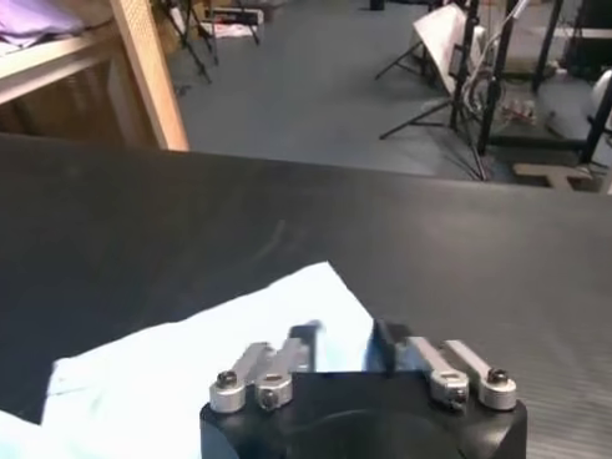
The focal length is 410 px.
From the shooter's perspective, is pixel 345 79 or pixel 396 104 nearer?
pixel 396 104

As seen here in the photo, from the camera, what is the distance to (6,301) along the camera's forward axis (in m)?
0.263

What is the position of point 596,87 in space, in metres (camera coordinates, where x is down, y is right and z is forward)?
(-0.755, 1.549, 2.104)

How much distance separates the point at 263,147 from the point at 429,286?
6.397 ft

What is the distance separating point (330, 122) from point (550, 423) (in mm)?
2259

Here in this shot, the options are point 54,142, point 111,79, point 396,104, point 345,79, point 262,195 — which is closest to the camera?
point 262,195

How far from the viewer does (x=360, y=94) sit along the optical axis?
104.22 inches

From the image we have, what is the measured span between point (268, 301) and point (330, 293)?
0.037 meters

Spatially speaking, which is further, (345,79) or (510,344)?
(345,79)

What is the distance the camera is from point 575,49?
9.249 feet

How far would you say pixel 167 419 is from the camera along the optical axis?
0.192 m

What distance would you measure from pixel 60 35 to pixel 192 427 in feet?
2.917

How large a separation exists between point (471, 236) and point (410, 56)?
3.332 meters

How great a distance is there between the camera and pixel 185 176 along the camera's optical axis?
0.372 meters

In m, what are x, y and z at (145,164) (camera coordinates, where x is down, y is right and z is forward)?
(-0.061, -0.149, 0.392)

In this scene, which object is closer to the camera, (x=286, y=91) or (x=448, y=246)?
(x=448, y=246)

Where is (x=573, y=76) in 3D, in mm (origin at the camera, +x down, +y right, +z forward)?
(-1059, 1859, 2747)

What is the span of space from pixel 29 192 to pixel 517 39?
3.466 metres

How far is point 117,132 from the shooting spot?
3.557 ft

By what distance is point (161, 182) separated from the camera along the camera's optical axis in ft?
1.196

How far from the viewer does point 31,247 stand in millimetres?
304

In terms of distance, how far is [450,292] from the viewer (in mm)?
245

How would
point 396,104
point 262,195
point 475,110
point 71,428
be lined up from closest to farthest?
point 71,428, point 262,195, point 475,110, point 396,104
